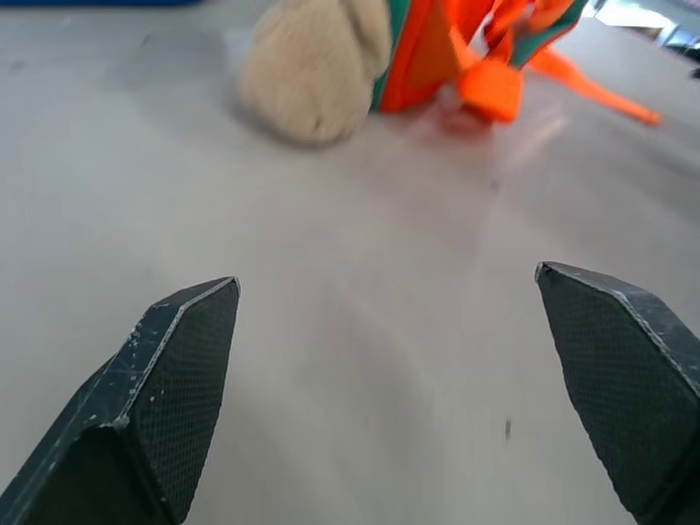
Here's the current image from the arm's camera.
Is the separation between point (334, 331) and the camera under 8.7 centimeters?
no
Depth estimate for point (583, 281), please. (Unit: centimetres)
Depth: 8.2 centimeters.
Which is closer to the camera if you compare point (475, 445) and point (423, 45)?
That would be point (475, 445).
